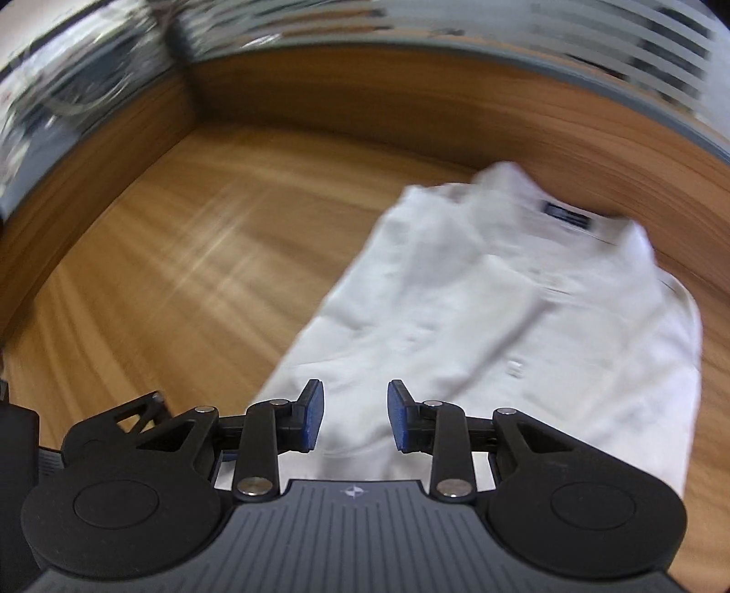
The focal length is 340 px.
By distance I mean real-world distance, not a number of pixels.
The segment joining the point at (x=245, y=153) and the point at (x=348, y=319) has a length of 12 inches.
The segment joining the point at (x=237, y=246) and the point at (x=65, y=365) has a length of 10 inches.
The segment joining the point at (x=493, y=33) and the point at (x=279, y=225) has a length of 11 inches.
Comparing the point at (x=237, y=246) and the point at (x=493, y=33), the more distant object is the point at (x=237, y=246).
Between the point at (x=245, y=153) and the point at (x=279, y=225), the one that comes first in depth is the point at (x=279, y=225).
